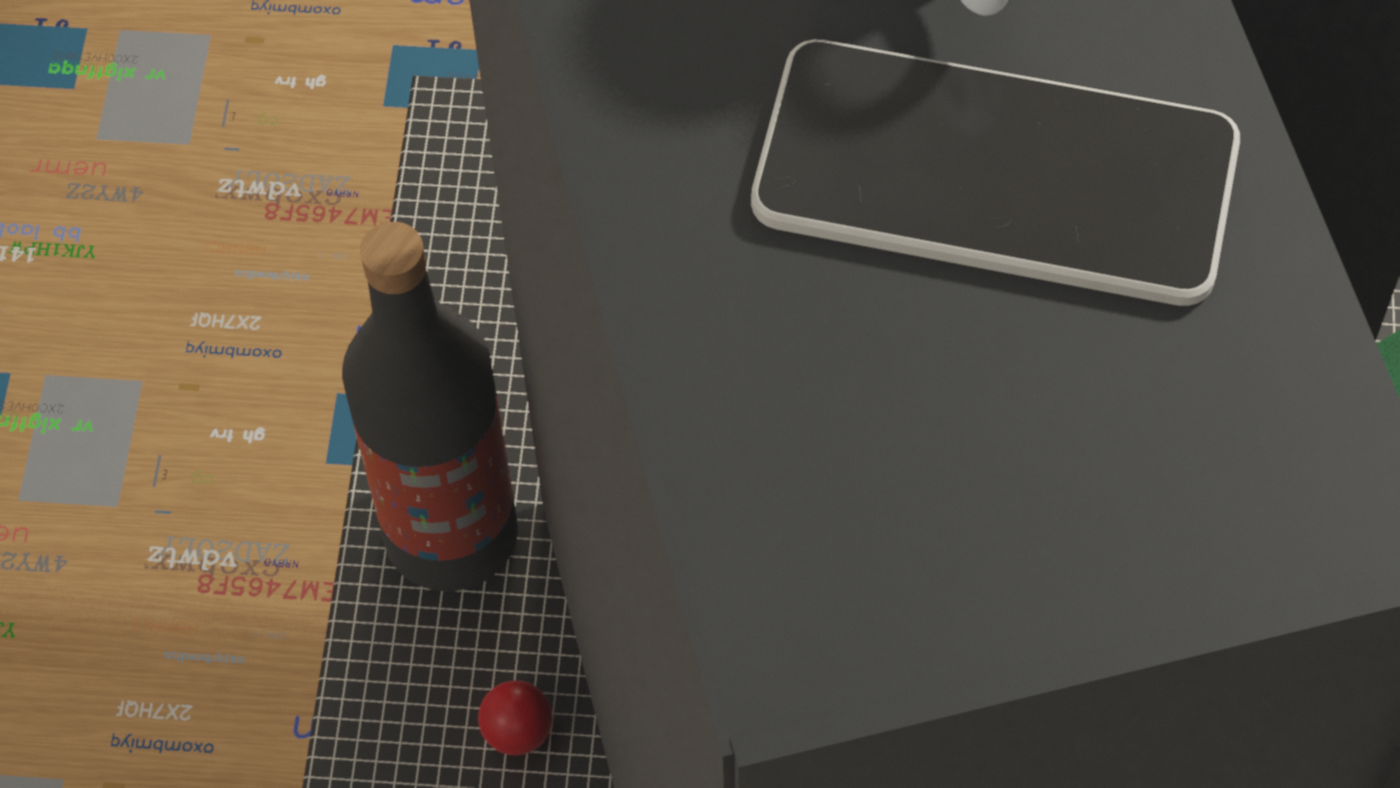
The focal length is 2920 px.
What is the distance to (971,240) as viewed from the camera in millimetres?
909

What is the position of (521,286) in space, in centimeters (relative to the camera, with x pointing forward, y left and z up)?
(133.8, 8.2, 4.9)

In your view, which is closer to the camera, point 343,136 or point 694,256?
point 694,256

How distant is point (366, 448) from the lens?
1506mm

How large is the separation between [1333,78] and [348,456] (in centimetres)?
121.5

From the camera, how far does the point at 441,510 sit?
1.540 metres

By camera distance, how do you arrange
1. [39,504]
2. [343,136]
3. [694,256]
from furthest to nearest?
[343,136] → [39,504] → [694,256]

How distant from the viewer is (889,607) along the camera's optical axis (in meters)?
0.858

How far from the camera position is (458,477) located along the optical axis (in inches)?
59.64

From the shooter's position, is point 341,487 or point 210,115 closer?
point 341,487

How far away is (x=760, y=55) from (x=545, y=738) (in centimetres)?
68.4

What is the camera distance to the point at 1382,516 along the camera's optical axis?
870 millimetres

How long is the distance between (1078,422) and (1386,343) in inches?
31.97

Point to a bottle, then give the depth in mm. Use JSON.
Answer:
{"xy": [428, 423], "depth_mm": 1461}

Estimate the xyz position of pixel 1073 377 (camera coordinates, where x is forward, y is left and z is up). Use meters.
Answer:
(0.895, -0.115, 0.005)

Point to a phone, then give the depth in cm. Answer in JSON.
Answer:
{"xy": [998, 171], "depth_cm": 92.2}

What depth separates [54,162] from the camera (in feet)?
8.208

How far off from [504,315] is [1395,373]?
512mm

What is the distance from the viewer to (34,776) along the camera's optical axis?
2229 millimetres
